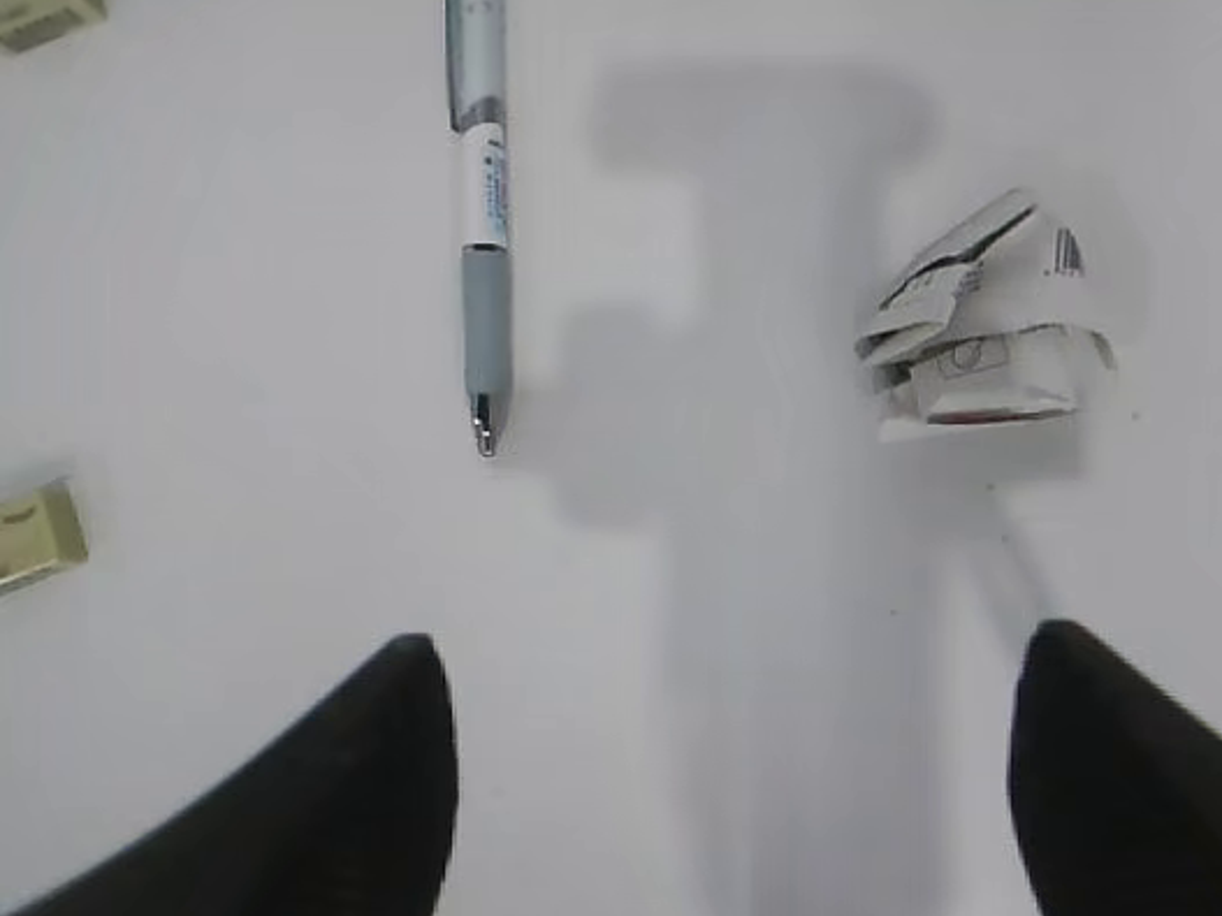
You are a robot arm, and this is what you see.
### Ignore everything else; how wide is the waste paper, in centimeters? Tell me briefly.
The waste paper is approximately 5.5 centimetres in width.

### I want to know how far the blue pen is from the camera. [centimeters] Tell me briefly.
The camera depth at the blue pen is 29.1 centimetres.

